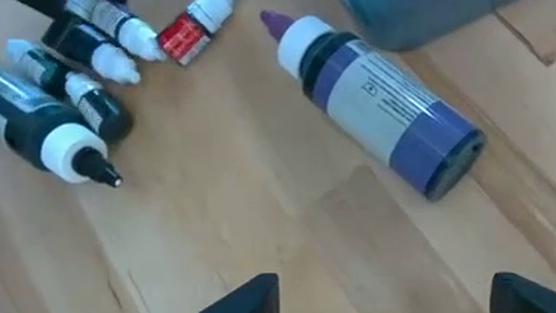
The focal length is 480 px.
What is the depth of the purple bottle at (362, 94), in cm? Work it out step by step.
Actual span ≈ 3.3 cm
Endpoints: (338, 125), (389, 61)
Apparent span = sqrt((389 - 338)^2 + (125 - 61)^2) = 82 px
Distance from the camera = focal length * actual span / apparent span = 480 * 3.3 / 82 = 19.3 cm
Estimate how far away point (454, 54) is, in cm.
22.1
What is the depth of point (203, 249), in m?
0.24
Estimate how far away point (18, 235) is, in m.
0.27
